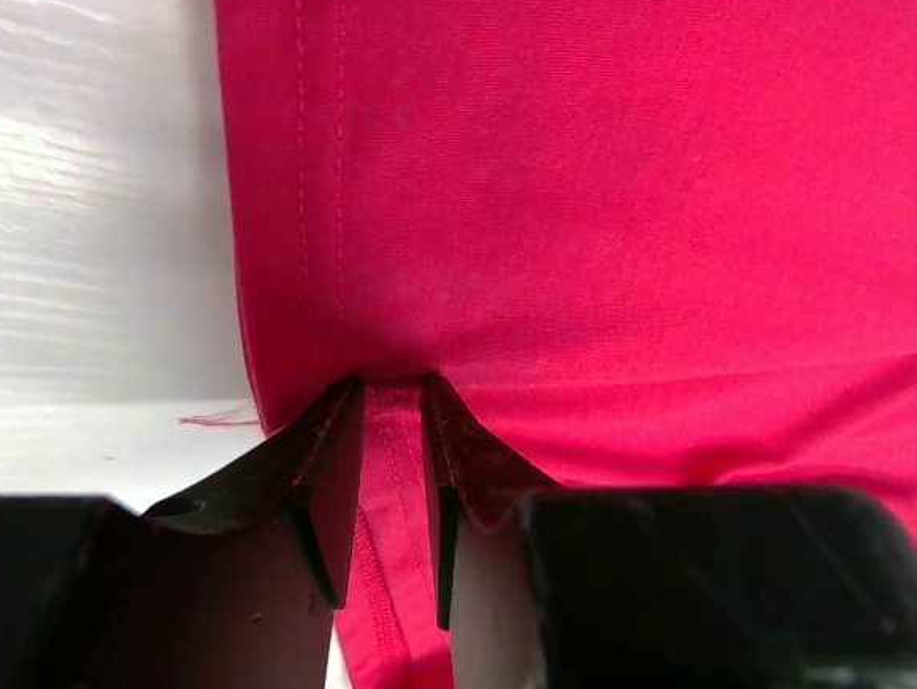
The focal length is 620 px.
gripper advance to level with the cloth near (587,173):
0.8 inches
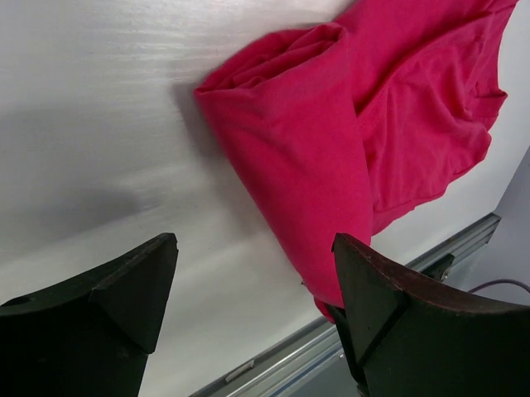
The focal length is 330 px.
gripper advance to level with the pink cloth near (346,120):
2.7 inches
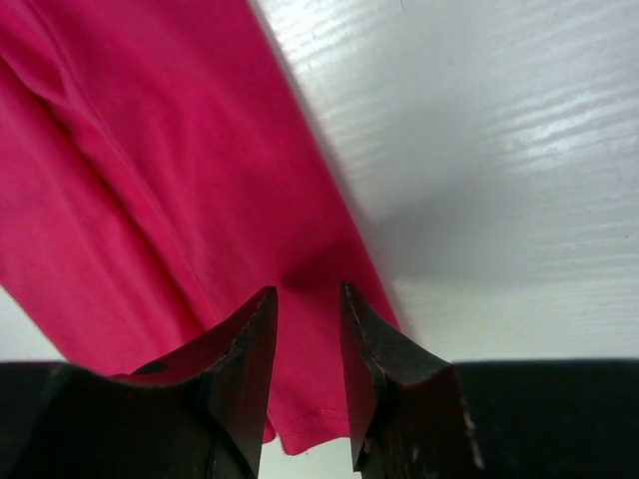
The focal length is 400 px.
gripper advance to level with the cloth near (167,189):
1.3 inches
